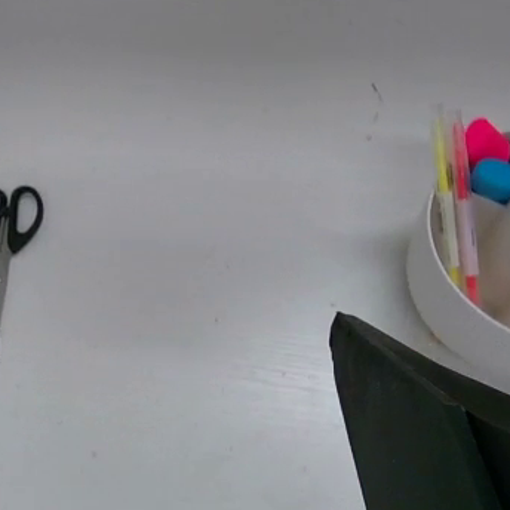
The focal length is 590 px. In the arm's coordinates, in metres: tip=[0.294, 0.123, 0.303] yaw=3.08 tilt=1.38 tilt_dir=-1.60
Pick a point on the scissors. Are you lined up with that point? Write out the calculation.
Scissors: at (3, 242)
Spot straight below the gripper: (238, 483)
Error right in the image ~ -0.187 m
Error up in the image ~ 0.194 m
Image right, in the arm's axes = (cos(yaw), sin(yaw)) = (cos(3.08), sin(3.08)) = (-0.998, 0.062)
Image up, in the arm's axes = (-sin(yaw), cos(yaw)) = (-0.062, -0.998)
Move = error right * image right + error up * image up = -0.187 * (-0.998, 0.062) + 0.194 * (-0.062, -0.998) = (0.175, -0.205) m
Goal = tip + move = (0.294, 0.123) + (0.175, -0.205) = (0.469, -0.082) m
Distance to move = sqrt(0.175**2 + (-0.205)**2) = 0.270 m
Lined up (within 0.02 m)? 0.270 >= 0.02, so no
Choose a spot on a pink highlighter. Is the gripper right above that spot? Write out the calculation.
Pink highlighter: at (487, 143)
Spot straight below the gripper: (238, 483)
Error right in the image ~ 0.167 m
Error up in the image ~ 0.174 m
Image right, in the arm's axes = (cos(yaw), sin(yaw)) = (cos(3.08), sin(3.08)) = (-0.998, 0.062)
Image up, in the arm's axes = (-sin(yaw), cos(yaw)) = (-0.062, -0.998)
Move = error right * image right + error up * image up = 0.167 * (-0.998, 0.062) + 0.174 * (-0.062, -0.998) = (-0.177, -0.163) m
Goal = tip + move = (0.294, 0.123) + (-0.177, -0.163) = (0.117, -0.040) m
Distance to move = sqrt((-0.177)**2 + (-0.163)**2) = 0.241 m
Lined up (within 0.02 m)? 0.241 >= 0.02, so no
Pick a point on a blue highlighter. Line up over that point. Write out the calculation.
Blue highlighter: at (497, 180)
Spot straight below the gripper: (238, 483)
Error right in the image ~ 0.165 m
Error up in the image ~ 0.145 m
Image right, in the arm's axes = (cos(yaw), sin(yaw)) = (cos(3.08), sin(3.08)) = (-0.998, 0.062)
Image up, in the arm's axes = (-sin(yaw), cos(yaw)) = (-0.062, -0.998)
Move = error right * image right + error up * image up = 0.165 * (-0.998, 0.062) + 0.145 * (-0.062, -0.998) = (-0.174, -0.134) m
Goal = tip + move = (0.294, 0.123) + (-0.174, -0.134) = (0.120, -0.011) m
Distance to move = sqrt((-0.174)**2 + (-0.134)**2) = 0.220 m
Lined up before the move (within 0.02 m)? 0.220 >= 0.02, so no
